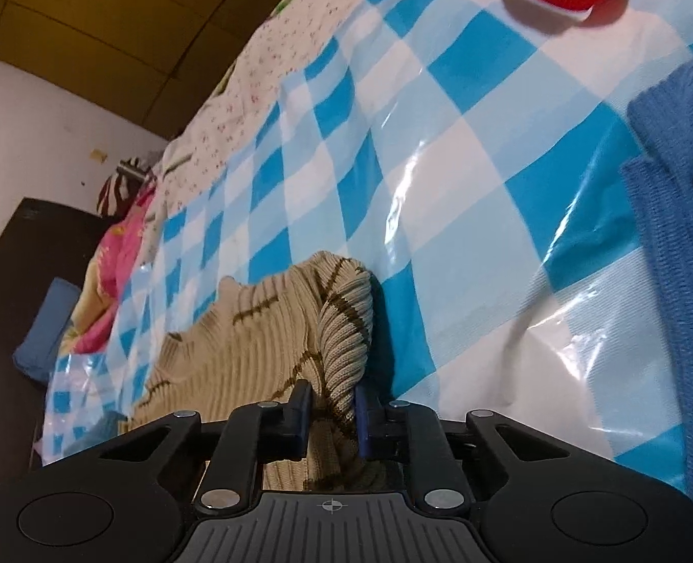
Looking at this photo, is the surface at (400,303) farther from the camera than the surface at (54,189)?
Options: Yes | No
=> No
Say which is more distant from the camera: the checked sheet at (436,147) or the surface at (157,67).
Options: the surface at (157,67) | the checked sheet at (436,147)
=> the surface at (157,67)
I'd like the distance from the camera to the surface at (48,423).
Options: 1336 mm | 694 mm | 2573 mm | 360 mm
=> 694 mm
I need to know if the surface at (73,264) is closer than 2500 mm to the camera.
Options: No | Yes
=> Yes
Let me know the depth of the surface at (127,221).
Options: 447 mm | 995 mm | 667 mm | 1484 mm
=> 995 mm
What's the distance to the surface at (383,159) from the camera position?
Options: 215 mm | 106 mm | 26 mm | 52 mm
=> 215 mm
